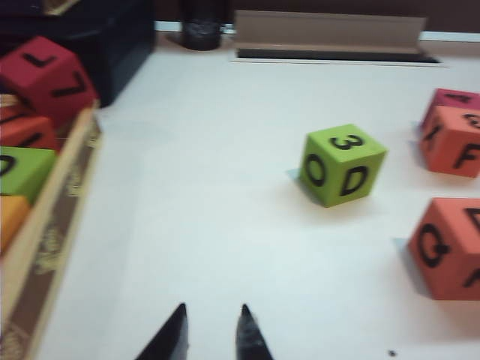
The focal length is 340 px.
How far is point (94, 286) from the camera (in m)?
0.226
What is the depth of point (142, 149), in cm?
35.2
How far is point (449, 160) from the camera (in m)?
0.344
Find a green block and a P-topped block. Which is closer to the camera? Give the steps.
Green block: pixel (342, 157), depth ≈ 27.4 cm
P-topped block: pixel (444, 245), depth ≈ 22.7 cm
Depths: 22.7 < 27.4
Closer to the camera: P-topped block
